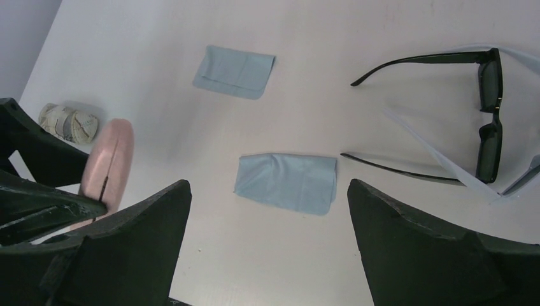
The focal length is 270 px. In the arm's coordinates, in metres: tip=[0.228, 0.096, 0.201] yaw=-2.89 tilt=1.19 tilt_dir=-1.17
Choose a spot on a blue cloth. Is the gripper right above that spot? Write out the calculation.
Blue cloth: pixel (287, 181)
Spot straight below the gripper: (329, 209)
Offset right in the image ≈ -0.052 m
Offset up in the image ≈ 0.037 m
Image right, in the arm's axes = (cos(yaw), sin(yaw)) = (cos(-2.89), sin(-2.89)) = (-0.969, -0.249)
Image up, in the arm's axes = (-sin(yaw), cos(yaw)) = (0.249, -0.969)
Move = offset right * image right + offset up * image up = -0.052 * (-0.969, -0.249) + 0.037 * (0.249, -0.969) = (0.060, -0.023) m
Goal = tip + move = (0.228, 0.096) + (0.060, -0.023) = (0.288, 0.073) m
Length of the move = sqrt(0.060^2 + (-0.023)^2) = 0.064 m
Lined up (within 0.02 m)? 0.064 >= 0.02, so no
